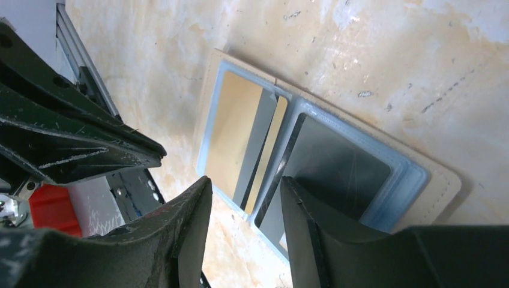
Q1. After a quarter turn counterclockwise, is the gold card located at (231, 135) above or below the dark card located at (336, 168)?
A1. below

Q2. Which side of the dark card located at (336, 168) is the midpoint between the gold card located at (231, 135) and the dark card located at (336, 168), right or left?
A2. left

